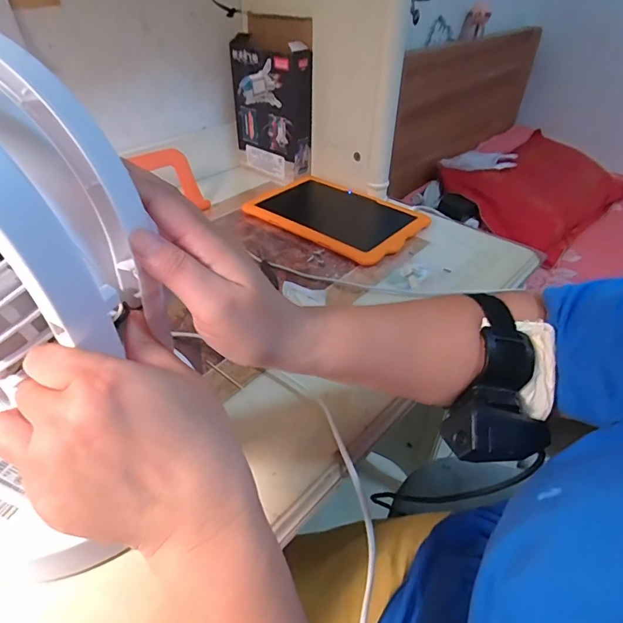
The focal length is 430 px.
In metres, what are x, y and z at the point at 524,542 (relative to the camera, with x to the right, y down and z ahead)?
(0.119, 0.129, 0.243)

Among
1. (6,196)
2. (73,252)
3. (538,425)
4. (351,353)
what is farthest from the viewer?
(538,425)

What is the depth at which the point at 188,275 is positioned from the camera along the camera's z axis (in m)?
0.213

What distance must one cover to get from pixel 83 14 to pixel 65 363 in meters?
0.634

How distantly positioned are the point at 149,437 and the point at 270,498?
7.21 inches

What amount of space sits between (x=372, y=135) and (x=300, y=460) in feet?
1.830

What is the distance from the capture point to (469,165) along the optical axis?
1.434 meters

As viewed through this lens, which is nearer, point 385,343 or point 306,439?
point 385,343

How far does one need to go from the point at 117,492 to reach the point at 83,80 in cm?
66.4

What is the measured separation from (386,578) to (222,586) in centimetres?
30.2

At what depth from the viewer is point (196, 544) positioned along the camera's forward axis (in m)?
0.183

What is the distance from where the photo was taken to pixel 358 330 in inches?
10.43

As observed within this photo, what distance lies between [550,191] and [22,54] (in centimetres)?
157.1

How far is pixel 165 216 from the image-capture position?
22.4 cm

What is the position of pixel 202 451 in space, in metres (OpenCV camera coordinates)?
(-0.049, 0.063, 0.194)

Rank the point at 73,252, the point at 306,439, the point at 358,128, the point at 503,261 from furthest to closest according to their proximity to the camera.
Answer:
the point at 358,128, the point at 503,261, the point at 306,439, the point at 73,252

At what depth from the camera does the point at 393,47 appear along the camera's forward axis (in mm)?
622

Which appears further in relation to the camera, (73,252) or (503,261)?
(503,261)

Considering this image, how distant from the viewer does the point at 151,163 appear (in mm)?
698

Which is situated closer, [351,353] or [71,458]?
[71,458]

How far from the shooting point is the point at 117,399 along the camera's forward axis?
18.5 cm

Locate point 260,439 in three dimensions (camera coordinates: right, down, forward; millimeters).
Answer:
(-47, 118, 400)

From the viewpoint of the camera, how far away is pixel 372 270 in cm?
59.7
